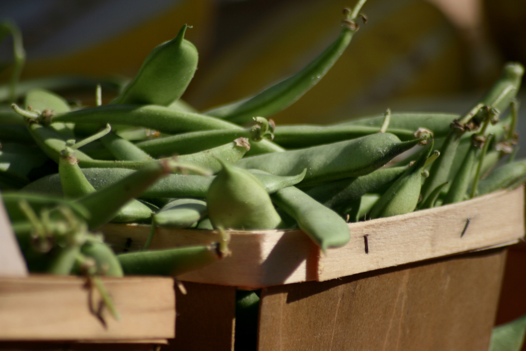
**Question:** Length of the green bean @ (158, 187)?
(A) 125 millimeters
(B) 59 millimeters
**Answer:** (A) 125 millimeters

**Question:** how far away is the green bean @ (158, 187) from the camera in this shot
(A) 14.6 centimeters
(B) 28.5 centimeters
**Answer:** (B) 28.5 centimeters

